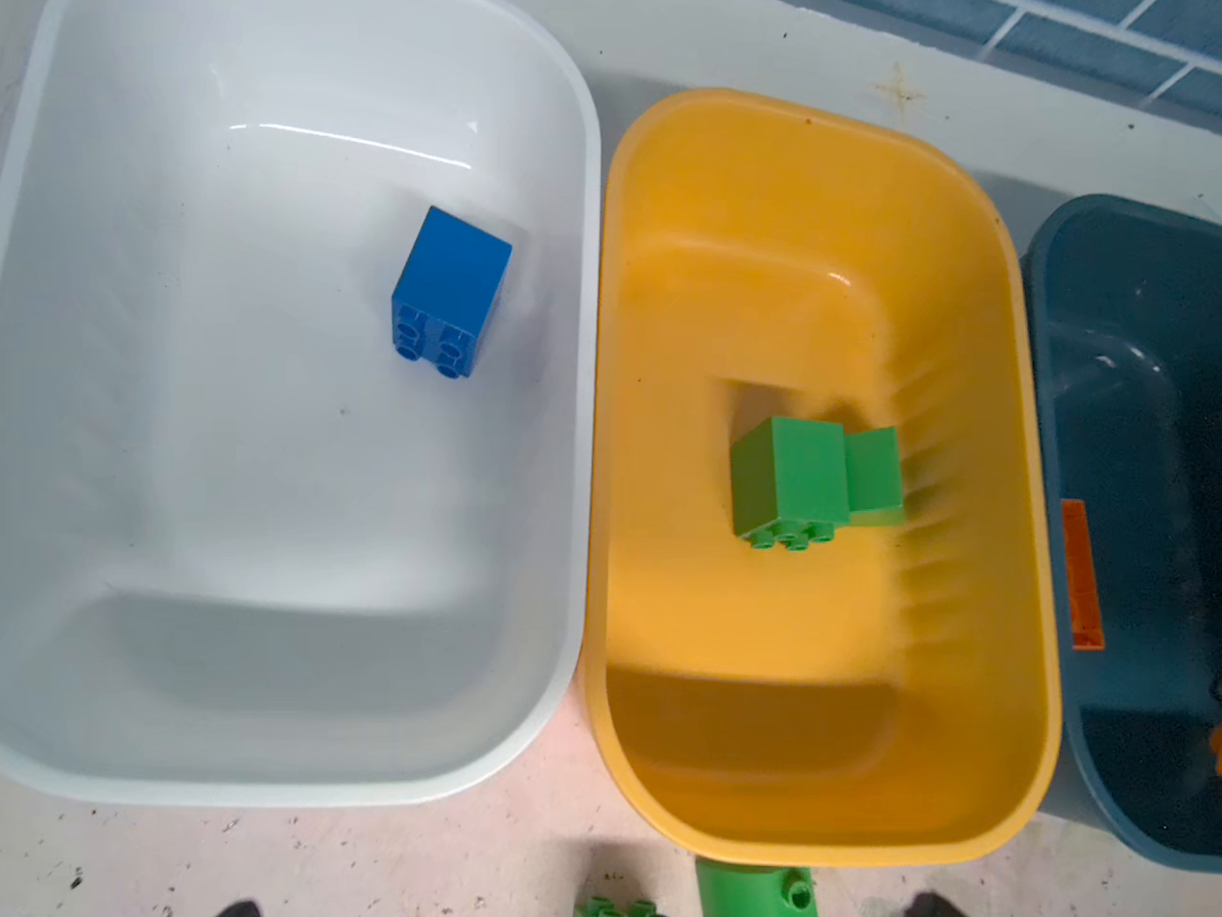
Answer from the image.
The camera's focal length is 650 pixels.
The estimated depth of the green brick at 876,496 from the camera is 249 millimeters.
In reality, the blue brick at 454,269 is 32 millimeters wide.
